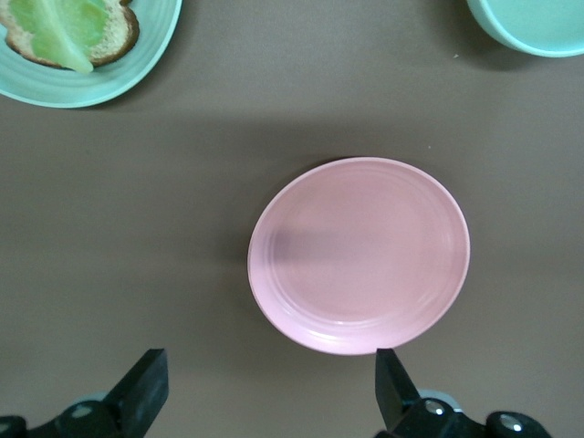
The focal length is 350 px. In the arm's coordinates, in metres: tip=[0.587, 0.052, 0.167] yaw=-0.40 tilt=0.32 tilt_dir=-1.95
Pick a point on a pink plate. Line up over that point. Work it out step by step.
Pink plate: at (359, 255)
Going straight down, the gripper lands at: (281, 220)
Offset right in the picture ≈ 0.074 m
Offset up in the picture ≈ -0.041 m
Picture right, in the arm's axes = (cos(yaw), sin(yaw)) = (cos(-0.40), sin(-0.40)) = (0.921, -0.389)
Picture up, in the arm's axes = (-sin(yaw), cos(yaw)) = (0.389, 0.921)
Move = offset right × picture right + offset up × picture up = 0.074 × (0.921, -0.389) + (-0.041) × (0.389, 0.921) = (0.052, -0.067) m
New position = tip + move = (0.587, 0.052) + (0.052, -0.067) = (0.639, -0.015) m
Length of the move = √(0.052² + (-0.067)²) = 0.085 m
Lined up to begin with (within 0.02 m)? 0.085 ≥ 0.02, so no
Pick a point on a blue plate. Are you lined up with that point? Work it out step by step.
Blue plate: at (35, 84)
Going straight down, the gripper lands at: (281, 220)
Offset right in the picture ≈ -0.184 m
Offset up in the picture ≈ 0.117 m
Picture right, in the arm's axes = (cos(yaw), sin(yaw)) = (cos(-0.40), sin(-0.40)) = (0.921, -0.389)
Picture up, in the arm's axes = (-sin(yaw), cos(yaw)) = (0.389, 0.921)
Move = offset right × picture right + offset up × picture up = -0.184 × (0.921, -0.389) + 0.117 × (0.389, 0.921) = (-0.124, 0.179) m
New position = tip + move = (0.587, 0.052) + (-0.124, 0.179) = (0.463, 0.231) m
Length of the move = √((-0.124)² + 0.179²) = 0.218 m
Lined up (within 0.02 m)? 0.218 ≥ 0.02, so no
